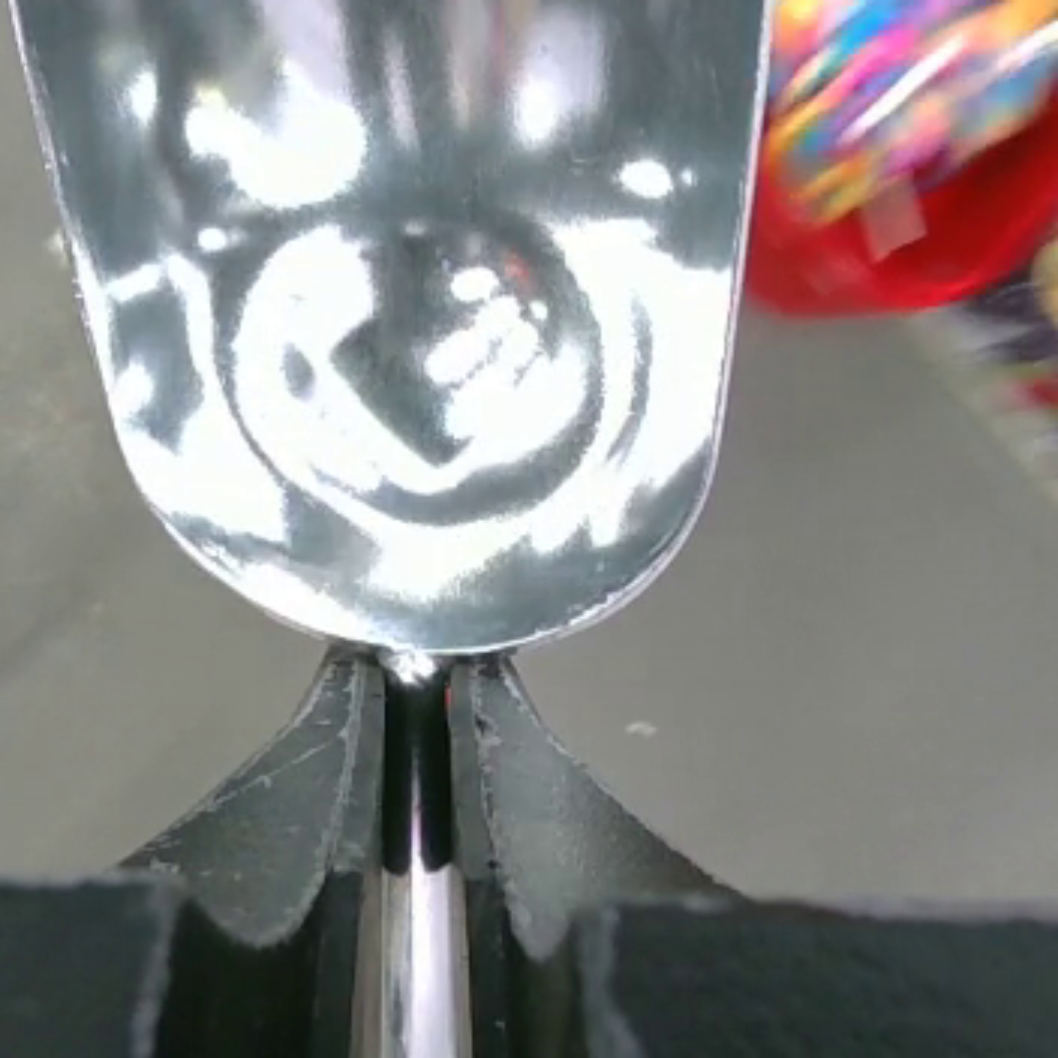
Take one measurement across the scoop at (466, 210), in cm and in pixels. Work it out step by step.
True size ≈ 6.4 cm
Opposite edges: (61, 210), (746, 210)
Size in the image = 746 − 61 = 685 px
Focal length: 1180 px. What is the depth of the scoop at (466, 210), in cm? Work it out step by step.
Distance = focal length × true size ÷ size in the image = 1180 × 6.4 ÷ 685 = 11.0 cm
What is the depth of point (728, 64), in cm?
10.6
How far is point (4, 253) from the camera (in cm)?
24.8
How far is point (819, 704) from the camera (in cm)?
28.2
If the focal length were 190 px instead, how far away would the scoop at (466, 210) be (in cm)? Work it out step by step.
Distance = focal length × true size ÷ size in the image = 190 × 6.4 ÷ 685 = 1.8 cm
